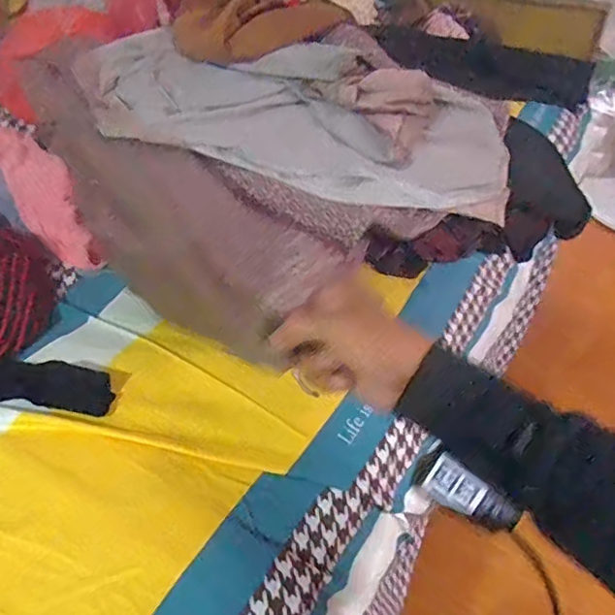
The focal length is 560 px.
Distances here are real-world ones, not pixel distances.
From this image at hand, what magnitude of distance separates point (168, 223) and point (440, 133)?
0.420 meters

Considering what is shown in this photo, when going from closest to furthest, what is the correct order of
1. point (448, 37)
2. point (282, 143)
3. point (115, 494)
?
1. point (115, 494)
2. point (282, 143)
3. point (448, 37)

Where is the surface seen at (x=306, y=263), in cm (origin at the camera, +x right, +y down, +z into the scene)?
(-0.1, -3.4, 42.8)

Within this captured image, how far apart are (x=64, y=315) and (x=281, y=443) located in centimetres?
32.0

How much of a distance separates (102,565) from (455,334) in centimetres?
46.9

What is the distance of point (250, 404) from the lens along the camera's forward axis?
59.9 centimetres

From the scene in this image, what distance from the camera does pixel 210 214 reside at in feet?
1.912

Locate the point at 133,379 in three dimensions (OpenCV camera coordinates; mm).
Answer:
(-189, 79, 612)

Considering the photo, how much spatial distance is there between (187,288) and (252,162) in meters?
0.300

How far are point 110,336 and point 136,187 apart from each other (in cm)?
17.5

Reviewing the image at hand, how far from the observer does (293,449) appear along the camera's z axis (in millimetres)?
580

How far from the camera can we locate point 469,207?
2.545 feet

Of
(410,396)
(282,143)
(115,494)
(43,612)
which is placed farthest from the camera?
(282,143)

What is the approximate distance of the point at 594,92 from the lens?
151.0 centimetres

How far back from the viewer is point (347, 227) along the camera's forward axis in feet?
2.111

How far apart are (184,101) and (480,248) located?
0.457m

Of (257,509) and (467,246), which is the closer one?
(257,509)

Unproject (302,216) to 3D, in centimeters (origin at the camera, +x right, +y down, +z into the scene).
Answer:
(-0.6, -10.7, 66.3)

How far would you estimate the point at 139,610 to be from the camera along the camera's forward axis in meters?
0.458

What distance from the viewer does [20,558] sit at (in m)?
0.480

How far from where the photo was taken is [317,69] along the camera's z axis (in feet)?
2.534

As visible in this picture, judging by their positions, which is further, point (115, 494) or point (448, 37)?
point (448, 37)

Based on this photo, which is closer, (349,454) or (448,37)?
(349,454)
